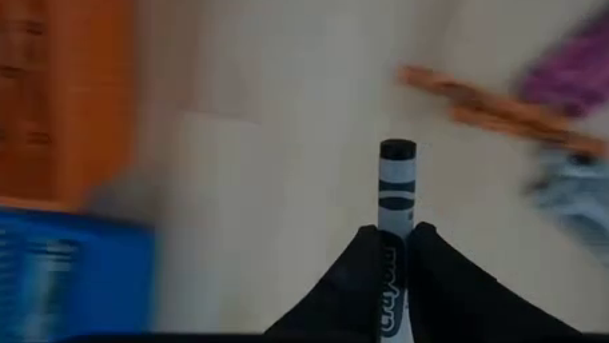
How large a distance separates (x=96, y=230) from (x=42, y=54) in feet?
0.36

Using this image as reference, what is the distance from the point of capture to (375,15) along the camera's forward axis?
0.22m

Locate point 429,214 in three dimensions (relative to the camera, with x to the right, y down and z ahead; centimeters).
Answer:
(6.6, 2.2, 22.4)

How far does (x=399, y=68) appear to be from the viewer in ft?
0.72

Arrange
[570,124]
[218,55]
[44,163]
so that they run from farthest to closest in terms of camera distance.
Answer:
[44,163]
[218,55]
[570,124]

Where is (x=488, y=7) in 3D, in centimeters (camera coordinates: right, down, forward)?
(9.1, -8.1, 20.6)

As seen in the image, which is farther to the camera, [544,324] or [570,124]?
[570,124]

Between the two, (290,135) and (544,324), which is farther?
(290,135)

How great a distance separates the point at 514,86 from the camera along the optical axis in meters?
0.21

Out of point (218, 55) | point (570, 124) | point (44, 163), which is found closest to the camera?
point (570, 124)

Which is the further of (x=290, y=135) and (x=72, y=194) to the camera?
(x=290, y=135)

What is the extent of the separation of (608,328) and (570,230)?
5.7 centimetres

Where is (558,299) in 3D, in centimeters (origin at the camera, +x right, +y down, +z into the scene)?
(13.3, 6.7, 21.3)

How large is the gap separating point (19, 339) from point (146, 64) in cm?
18.9

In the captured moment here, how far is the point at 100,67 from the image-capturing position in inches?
8.69

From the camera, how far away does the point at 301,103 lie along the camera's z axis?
0.23 m

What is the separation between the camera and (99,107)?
22.2cm

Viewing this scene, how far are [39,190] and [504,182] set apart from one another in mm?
231

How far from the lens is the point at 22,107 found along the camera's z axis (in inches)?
10.48

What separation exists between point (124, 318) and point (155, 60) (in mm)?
140

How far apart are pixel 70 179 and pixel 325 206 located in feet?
0.40

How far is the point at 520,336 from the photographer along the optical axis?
5.6cm

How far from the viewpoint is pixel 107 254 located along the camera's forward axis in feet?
0.70
